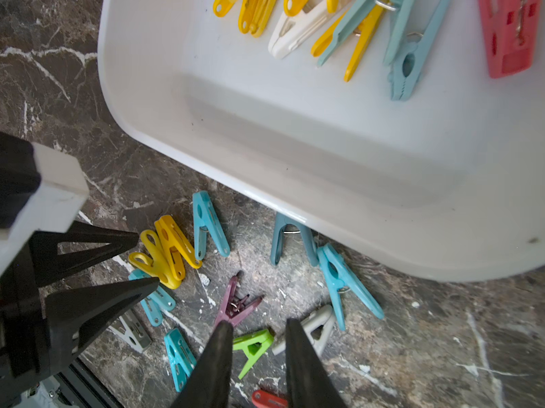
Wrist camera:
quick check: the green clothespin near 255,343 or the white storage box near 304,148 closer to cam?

The white storage box

